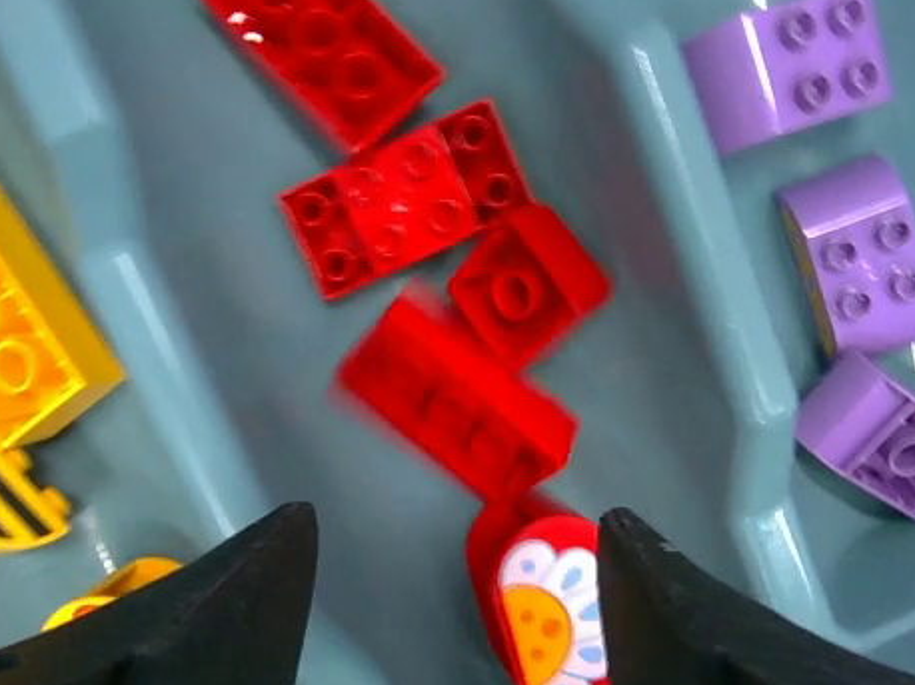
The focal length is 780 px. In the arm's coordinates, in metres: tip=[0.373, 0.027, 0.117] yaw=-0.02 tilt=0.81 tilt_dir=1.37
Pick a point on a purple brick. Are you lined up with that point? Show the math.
Purple brick: pixel (792, 66)
Going straight down, the gripper lands at: (411, 466)
Error right in the picture: about 0.095 m
Error up in the picture: about 0.107 m
Picture right, in the arm's axes = (cos(yaw), sin(yaw)) = (cos(-0.02), sin(-0.02)) = (1.000, -0.020)
Picture up, in the arm's axes = (-sin(yaw), cos(yaw)) = (0.020, 1.000)
Move = error right * picture right + error up * picture up = 0.095 * (1.000, -0.020) + 0.107 * (0.020, 1.000) = (0.097, 0.105) m
Goal = tip + move = (0.373, 0.027) + (0.097, 0.105) = (0.470, 0.132) m
Length of the move = sqrt(0.097^2 + 0.105^2) = 0.143 m
Lined up (within 0.02 m)? 0.143 >= 0.02, so no
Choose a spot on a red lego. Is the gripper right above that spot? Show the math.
Red lego: pixel (316, 32)
Going straight down, the gripper lands at: (411, 466)
Error right in the picture: about -0.025 m
Error up in the picture: about 0.116 m
Picture right, in the arm's axes = (cos(yaw), sin(yaw)) = (cos(-0.02), sin(-0.02)) = (1.000, -0.020)
Picture up, in the arm's axes = (-sin(yaw), cos(yaw)) = (0.020, 1.000)
Move = error right * picture right + error up * picture up = -0.025 * (1.000, -0.020) + 0.116 * (0.020, 1.000) = (-0.023, 0.117) m
Goal = tip + move = (0.373, 0.027) + (-0.023, 0.117) = (0.350, 0.144) m
Length of the move = sqrt((-0.023)^2 + 0.117^2) = 0.119 m
Lined up (within 0.02 m)? 0.119 >= 0.02, so no
